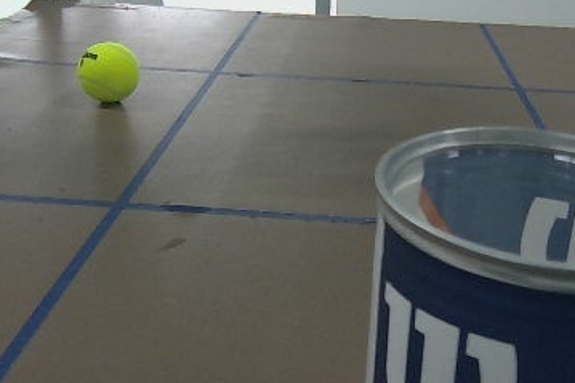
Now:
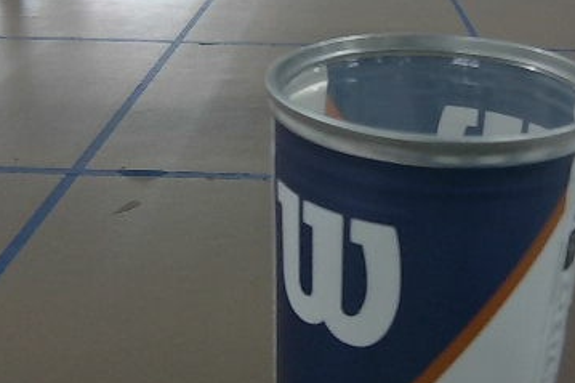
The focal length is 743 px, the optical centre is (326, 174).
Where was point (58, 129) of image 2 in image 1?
[102, 160]
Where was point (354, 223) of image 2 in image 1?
[471, 337]
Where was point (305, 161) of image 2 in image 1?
[422, 272]
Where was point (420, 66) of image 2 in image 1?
[517, 163]
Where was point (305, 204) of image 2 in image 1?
[418, 312]
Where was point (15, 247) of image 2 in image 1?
[63, 283]
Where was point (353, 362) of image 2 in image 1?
out of view
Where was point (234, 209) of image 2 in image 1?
[277, 250]
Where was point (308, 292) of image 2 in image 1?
out of view
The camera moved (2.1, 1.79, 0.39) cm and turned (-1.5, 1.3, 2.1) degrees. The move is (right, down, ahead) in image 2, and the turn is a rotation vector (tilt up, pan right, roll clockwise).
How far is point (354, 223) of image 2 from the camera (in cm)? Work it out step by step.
In image 1: (471, 337)
Lens distortion: small
Corrected for the turn = (471, 337) rotated by (1.5, -1.3, -2.1) degrees = (458, 311)
Shift in x = 458 - 354 = 104 px
Pixels from centre = 458 - 326 = 132 px
Depth = (focal length · move right - pixels from centre · move ahead) / shift = (743 · 2.1 - 132 · 0.39) / 104 = (1560.3 - 51.48) / 104 = 1508.82 / 104 = 14.5 cm
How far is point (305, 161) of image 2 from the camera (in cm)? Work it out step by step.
In image 1: (422, 272)
Lens distortion: small
Corrected for the turn = (422, 272) rotated by (1.5, -1.3, -2.1) degrees = (408, 249)
Shift in x = 408 - 305 = 103 px
Pixels from centre = 408 - 326 = 82 px
Depth = (focal length · move right - pixels from centre · move ahead) / shift = (743 · 2.1 - 82 · 0.39) / 103 = (1560.3 - 31.98) / 103 = 1528.32 / 103 = 14.8 cm
